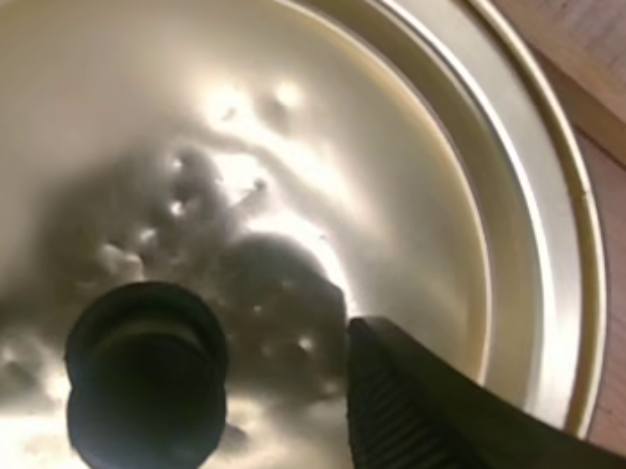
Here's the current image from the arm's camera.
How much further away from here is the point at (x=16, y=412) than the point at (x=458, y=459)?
Roughly 50 mm
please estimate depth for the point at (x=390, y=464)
Roughly 111 mm
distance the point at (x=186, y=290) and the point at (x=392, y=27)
Roughly 63 mm
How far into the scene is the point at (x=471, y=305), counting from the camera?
Roughly 143 mm
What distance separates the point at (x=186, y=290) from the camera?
Roughly 136 mm
